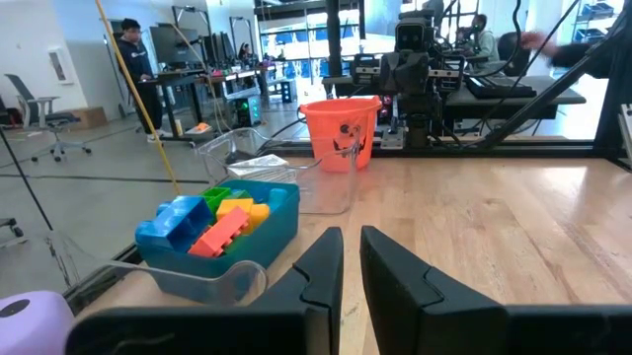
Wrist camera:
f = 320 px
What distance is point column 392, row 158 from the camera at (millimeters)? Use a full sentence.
Point column 392, row 158 has a depth from the camera of 724 mm.

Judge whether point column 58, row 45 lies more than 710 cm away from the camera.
No

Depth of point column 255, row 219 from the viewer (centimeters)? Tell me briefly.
Point column 255, row 219 sits 36.7 cm from the camera.

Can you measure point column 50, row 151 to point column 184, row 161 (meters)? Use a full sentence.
In the real scene, point column 50, row 151 and point column 184, row 161 are separated by 2.240 m, point to point.

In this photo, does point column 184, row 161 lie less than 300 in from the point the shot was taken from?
Yes

